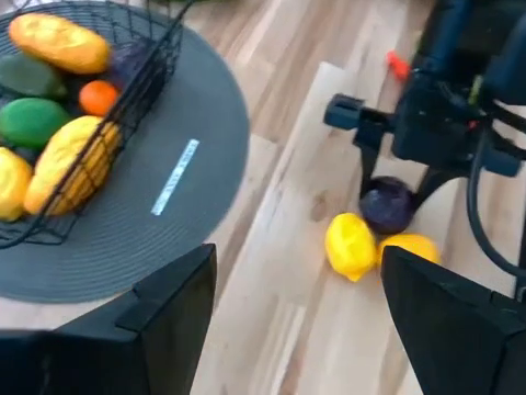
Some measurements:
[request] When a scanner sweeps this picture from top to bottom, does it reach the yellow lemon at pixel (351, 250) later than the green fruit at pixel (29, 120)?
1: yes 2: no
[reply] 1
[request] Which way does the yellow lemon travel if it's shoved inward, toward the photo's middle, left or right?
1: left 2: right
[reply] 1
[request] Starting at the yellow lemon in the picture, which direction, right or left, leads horizontally to the green fruit at pixel (29, 120)?
1: right 2: left
[reply] 2
[request] If you cropped rows off the top of the photo one at a time, which of the green fruit at pixel (29, 120) or the yellow lemon would disappear first?
1: the yellow lemon 2: the green fruit
[reply] 2
[request] Suppose the image is mirrored across its horizontal midline. Is the green fruit at pixel (29, 120) then left or right of centre?
1: left 2: right
[reply] 1
